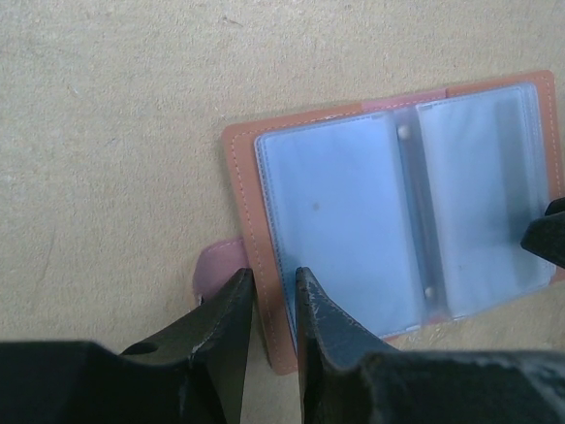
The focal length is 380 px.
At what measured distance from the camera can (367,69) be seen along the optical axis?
0.159 meters

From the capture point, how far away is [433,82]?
167 mm

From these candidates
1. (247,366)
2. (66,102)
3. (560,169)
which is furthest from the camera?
(560,169)

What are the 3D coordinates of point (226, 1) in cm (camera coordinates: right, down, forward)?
(-2.1, -8.0, 14.4)

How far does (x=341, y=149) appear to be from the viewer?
14.9 centimetres

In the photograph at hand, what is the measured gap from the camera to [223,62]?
0.145 metres

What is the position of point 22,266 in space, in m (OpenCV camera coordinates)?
(-0.092, 0.019, 0.135)

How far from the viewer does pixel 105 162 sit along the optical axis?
13.8cm

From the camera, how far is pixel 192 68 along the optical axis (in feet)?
0.468

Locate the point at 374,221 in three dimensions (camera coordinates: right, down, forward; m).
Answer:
(0.038, 0.004, 0.155)

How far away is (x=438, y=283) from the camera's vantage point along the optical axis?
0.539 ft

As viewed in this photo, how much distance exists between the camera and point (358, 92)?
0.158m

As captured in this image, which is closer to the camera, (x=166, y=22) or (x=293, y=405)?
(x=166, y=22)

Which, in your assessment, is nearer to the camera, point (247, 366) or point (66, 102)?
point (66, 102)

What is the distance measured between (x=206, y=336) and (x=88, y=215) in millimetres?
83

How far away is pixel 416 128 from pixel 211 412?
13.1cm

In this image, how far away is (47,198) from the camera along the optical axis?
0.442 ft

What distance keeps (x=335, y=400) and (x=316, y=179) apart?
106 mm

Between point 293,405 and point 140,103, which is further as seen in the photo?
point 293,405

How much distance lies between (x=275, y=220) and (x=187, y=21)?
81 millimetres

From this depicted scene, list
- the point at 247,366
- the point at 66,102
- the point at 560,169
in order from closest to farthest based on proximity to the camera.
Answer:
1. the point at 66,102
2. the point at 247,366
3. the point at 560,169

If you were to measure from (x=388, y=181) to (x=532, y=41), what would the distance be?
0.107m

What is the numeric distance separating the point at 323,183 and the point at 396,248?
0.043 metres
